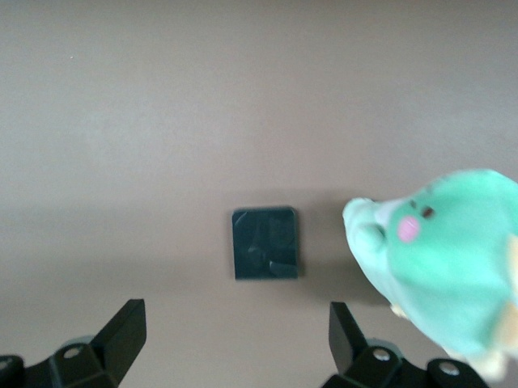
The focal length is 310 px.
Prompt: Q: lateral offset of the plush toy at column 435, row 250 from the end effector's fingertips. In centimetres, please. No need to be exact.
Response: It comes to 12 cm right.

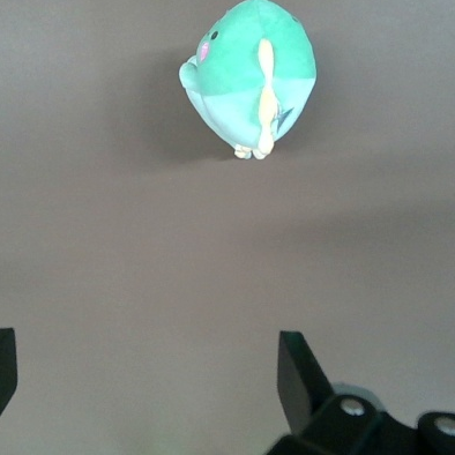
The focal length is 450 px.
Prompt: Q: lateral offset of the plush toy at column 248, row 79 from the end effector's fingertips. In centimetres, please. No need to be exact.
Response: It comes to 7 cm right.

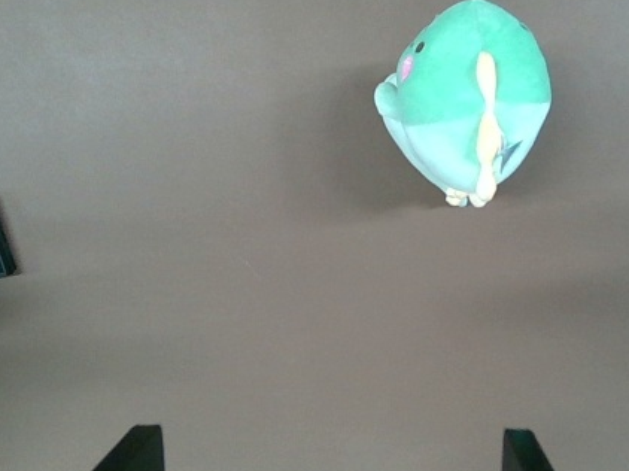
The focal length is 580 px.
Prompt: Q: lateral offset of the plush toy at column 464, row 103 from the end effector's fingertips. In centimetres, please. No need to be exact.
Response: It comes to 7 cm right.

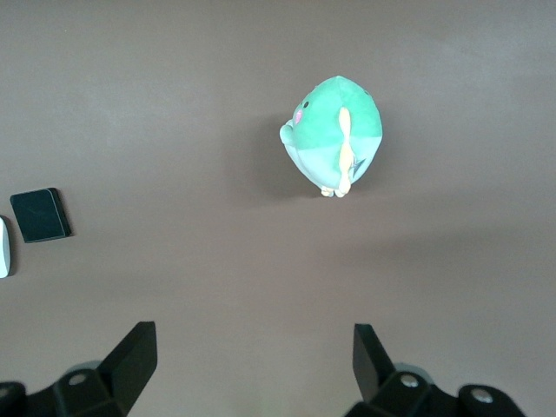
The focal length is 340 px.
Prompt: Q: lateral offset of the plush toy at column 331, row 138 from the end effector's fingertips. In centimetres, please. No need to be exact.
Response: It comes to 7 cm right.

